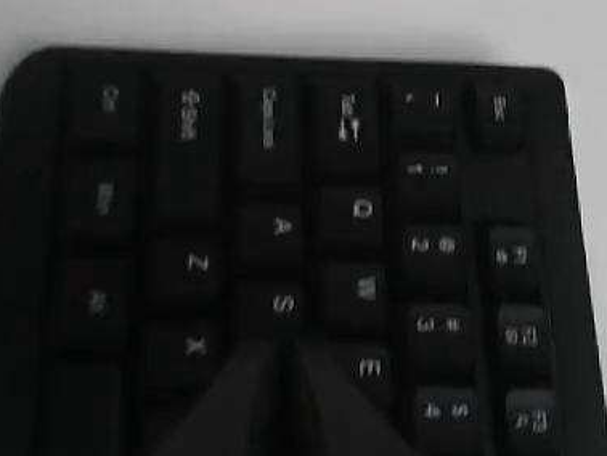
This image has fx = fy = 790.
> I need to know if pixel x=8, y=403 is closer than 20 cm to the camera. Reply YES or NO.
YES.
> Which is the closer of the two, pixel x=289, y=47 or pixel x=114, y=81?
Pixel x=114, y=81.
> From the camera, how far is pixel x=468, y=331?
17.9 cm.
